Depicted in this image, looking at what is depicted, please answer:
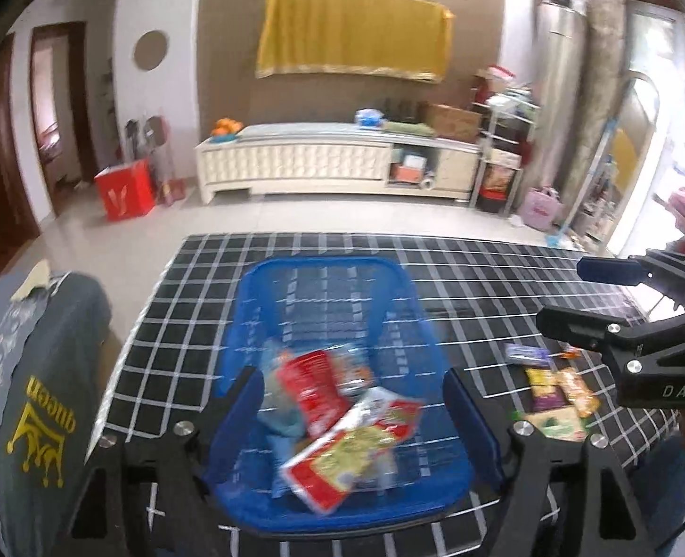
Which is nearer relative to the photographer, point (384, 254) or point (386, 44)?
point (384, 254)

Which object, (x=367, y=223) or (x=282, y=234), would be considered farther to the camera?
(x=367, y=223)

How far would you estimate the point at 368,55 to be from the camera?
137.6cm

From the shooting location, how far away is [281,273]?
0.315 meters

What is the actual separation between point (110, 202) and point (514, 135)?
265.5cm

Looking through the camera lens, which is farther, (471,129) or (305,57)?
(471,129)

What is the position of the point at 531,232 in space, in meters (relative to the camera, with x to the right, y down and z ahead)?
(1.271, -0.326, 1.634)

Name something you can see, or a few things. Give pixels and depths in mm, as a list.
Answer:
- checked bench [465,268]: 535 mm
- blue basket [329,277]: 333 mm
- red pouch [317,390]: 272 mm

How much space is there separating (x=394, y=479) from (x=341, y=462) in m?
0.067

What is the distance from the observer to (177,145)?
166.4 cm

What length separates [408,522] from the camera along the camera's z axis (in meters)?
0.125

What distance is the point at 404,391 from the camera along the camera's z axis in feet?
0.892

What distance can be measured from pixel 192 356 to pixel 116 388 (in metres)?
0.134

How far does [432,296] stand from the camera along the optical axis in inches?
18.41

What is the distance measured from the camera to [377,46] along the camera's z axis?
1335 millimetres

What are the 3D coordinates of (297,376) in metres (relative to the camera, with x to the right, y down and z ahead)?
(-0.044, 0.094, 0.266)

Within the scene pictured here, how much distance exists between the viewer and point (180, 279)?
46.8 cm

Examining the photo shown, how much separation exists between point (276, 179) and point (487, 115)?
4.536 ft
